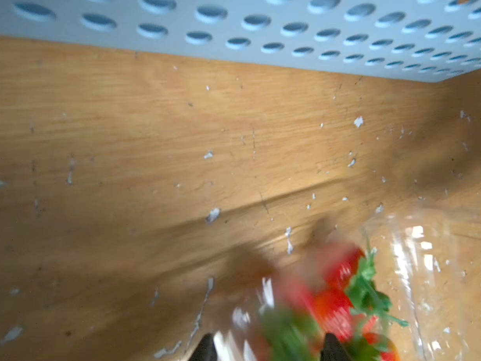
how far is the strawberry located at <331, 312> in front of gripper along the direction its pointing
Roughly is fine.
Around 2 centimetres.
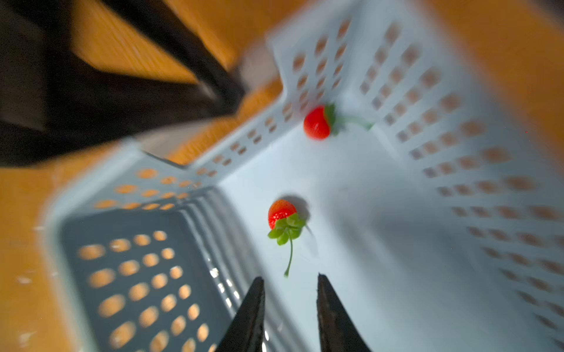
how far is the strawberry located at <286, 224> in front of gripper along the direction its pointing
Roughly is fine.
Around 6 centimetres.
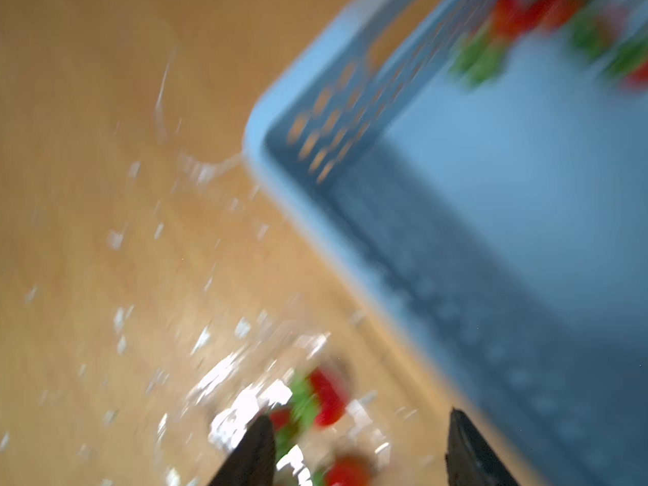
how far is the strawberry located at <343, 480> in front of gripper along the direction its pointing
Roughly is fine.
Around 4 centimetres.
